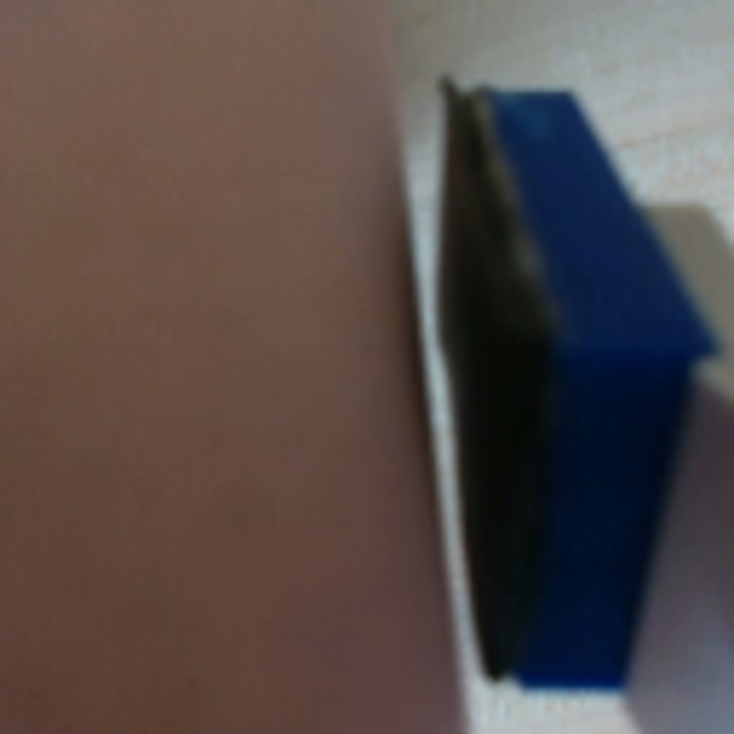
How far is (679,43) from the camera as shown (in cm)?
31.1

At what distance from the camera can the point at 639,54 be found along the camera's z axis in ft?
1.022
